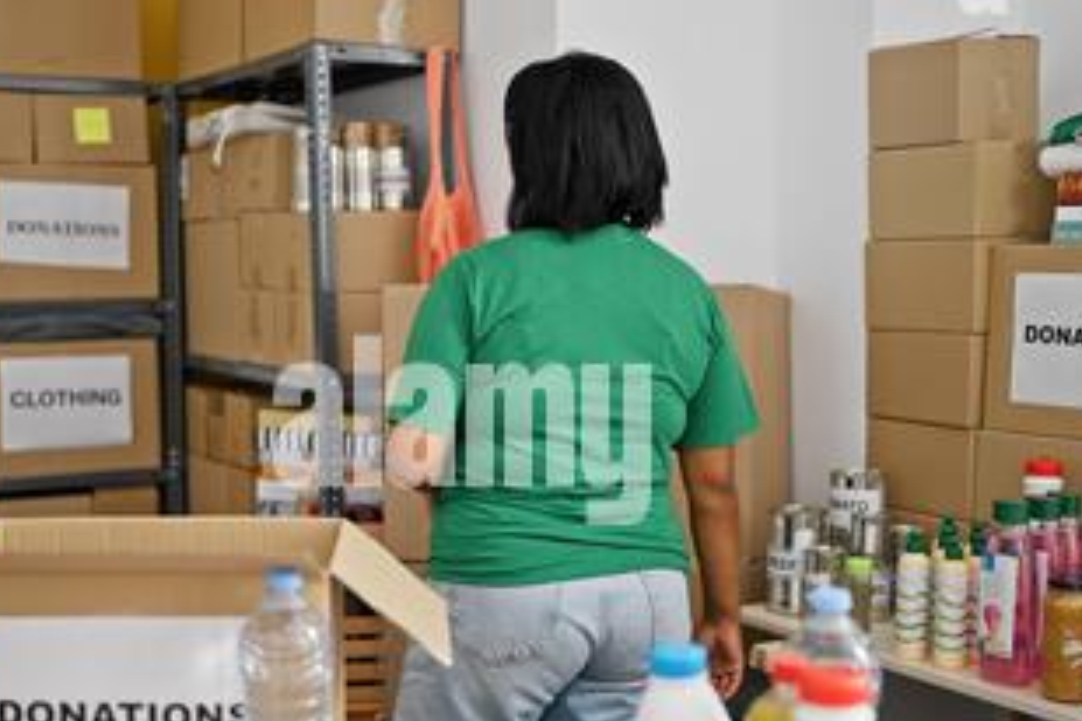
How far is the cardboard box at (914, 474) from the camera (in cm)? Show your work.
Edge pixels: (867, 459), (975, 459)
Actual size ~ 18.7 cm
Size in the image = 975 - 867 = 108 px
Focal length ~ 1680 px
Depth = focal length * actual size / size in the image = 1680 * 18.7 / 108 = 290.9 cm
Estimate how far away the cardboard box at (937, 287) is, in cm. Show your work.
Edge pixels: (864, 287), (988, 287)
Actual size ~ 20.9 cm
Size in the image = 988 - 864 = 124 px
Depth = focal length * actual size / size in the image = 1680 * 20.9 / 124 = 283.2 cm
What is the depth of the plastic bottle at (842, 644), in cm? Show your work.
Edge pixels: (790, 640), (880, 696)
Actual size ~ 7.0 cm
Size in the image = sqrt((880 - 790)**2 + (696 - 640)**2) = 106 px
Depth = focal length * actual size / size in the image = 1680 * 7.0 / 106 = 110.9 cm
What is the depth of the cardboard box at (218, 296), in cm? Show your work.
Edge pixels: (212, 219), (216, 357)
Actual size ~ 31.6 cm
Size in the image = sqrt((216 - 212)**2 + (357 - 219)**2) = 138 px
Depth = focal length * actual size / size in the image = 1680 * 31.6 / 138 = 384.7 cm
